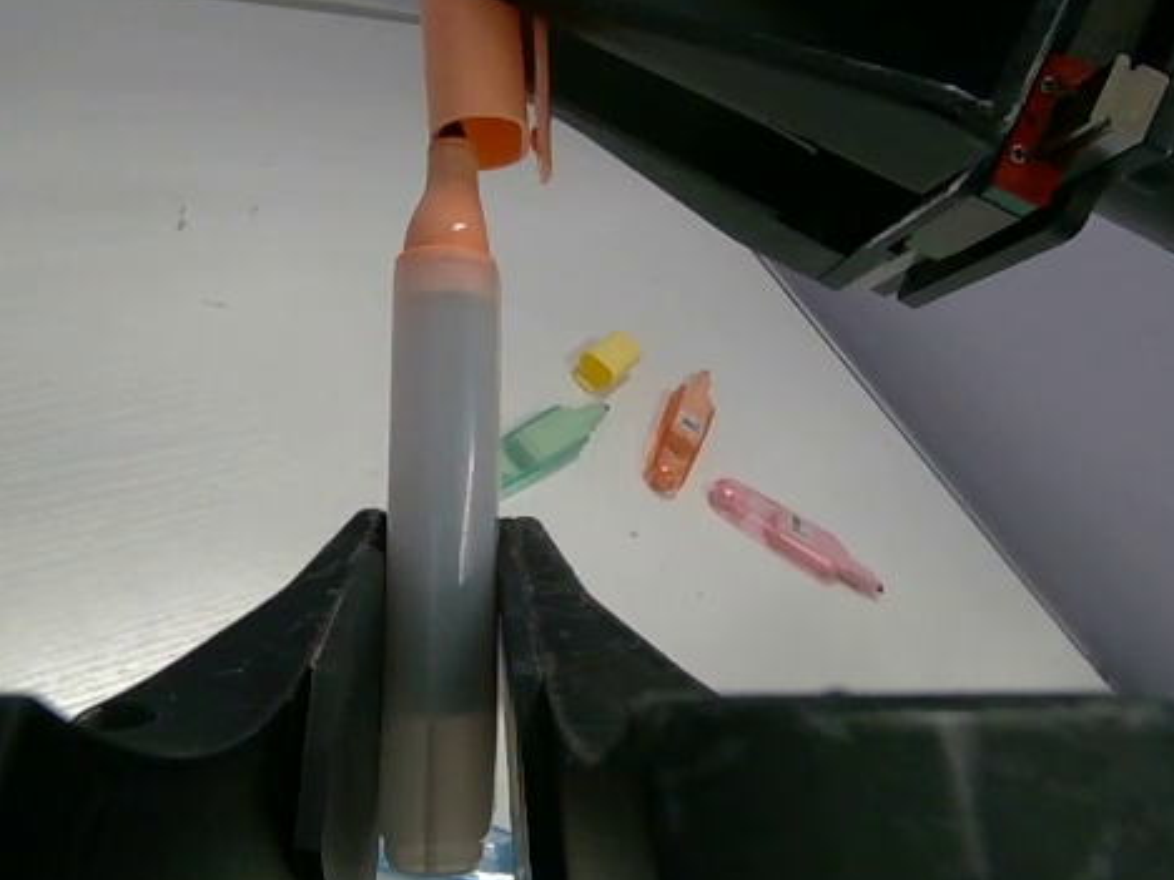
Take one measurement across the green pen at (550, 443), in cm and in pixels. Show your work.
True span ≈ 3.0 cm
Edges: (535, 414), (563, 467)
Span in pixels = √((563 − 535)² + (467 − 414)²) = 60 px
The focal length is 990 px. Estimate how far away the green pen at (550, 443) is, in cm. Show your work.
Depth = focal length × true span / span in pixels = 990 × 3.0 / 60 = 49.5 cm
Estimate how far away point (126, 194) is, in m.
0.463
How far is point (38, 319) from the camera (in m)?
0.395
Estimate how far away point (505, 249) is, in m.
0.592
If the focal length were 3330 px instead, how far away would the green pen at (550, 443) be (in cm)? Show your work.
Depth = focal length × true span / span in pixels = 3330 × 3.0 / 60 = 166.5 cm
